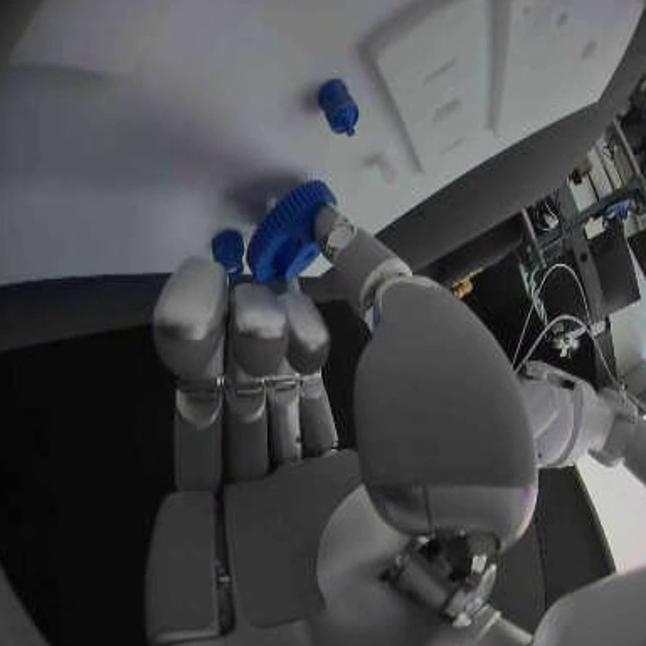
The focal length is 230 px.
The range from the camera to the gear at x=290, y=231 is 0.113 metres.
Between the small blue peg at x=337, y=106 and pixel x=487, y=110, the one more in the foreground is the small blue peg at x=337, y=106.
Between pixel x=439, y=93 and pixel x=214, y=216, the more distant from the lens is pixel x=214, y=216.
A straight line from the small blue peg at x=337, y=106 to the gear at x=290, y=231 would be 0.054 metres long.
